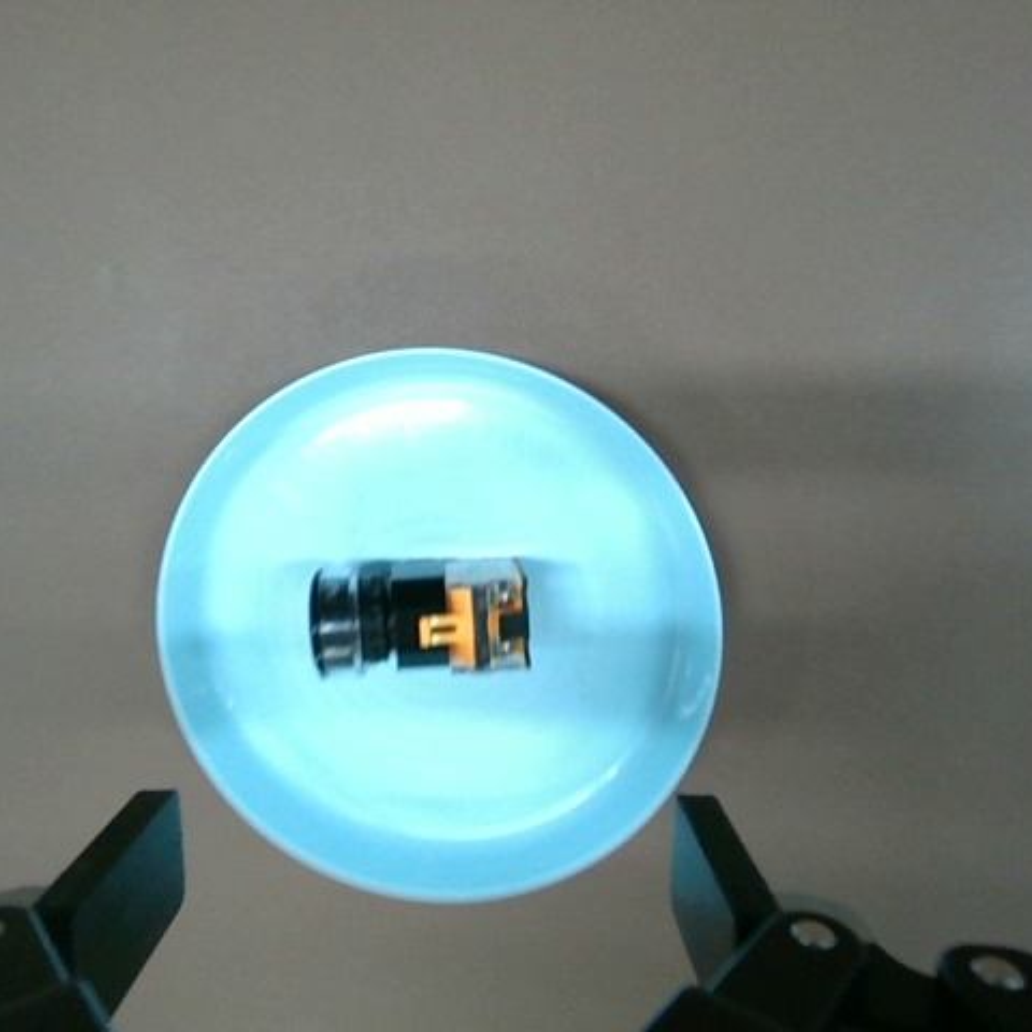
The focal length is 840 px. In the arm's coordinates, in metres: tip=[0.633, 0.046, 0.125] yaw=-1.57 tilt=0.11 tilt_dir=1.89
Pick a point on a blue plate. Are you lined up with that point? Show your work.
Blue plate: pixel (433, 783)
Where the gripper would land: (485, 665)
Gap right in the image ≈ -0.019 m
Gap up in the image ≈ -0.044 m
Image right, in the arm's axes = (cos(yaw), sin(yaw)) = (cos(-1.57), sin(-1.57)) = (0.001, -1.000)
Image up, in the arm's axes = (-sin(yaw), cos(yaw)) = (1.000, 0.001)
Move = gap right × image right + gap up × image up = -0.019 × (0.001, -1.000) + (-0.044) × (1.000, 0.001) = (-0.044, 0.019) m
Goal = tip + move = (0.633, 0.046) + (-0.044, 0.019) = (0.589, 0.065) m
Distance to move = √((-0.044)² + 0.019²) = 0.048 m
Lined up (within 0.02 m)? 0.048 ≥ 0.02, so no
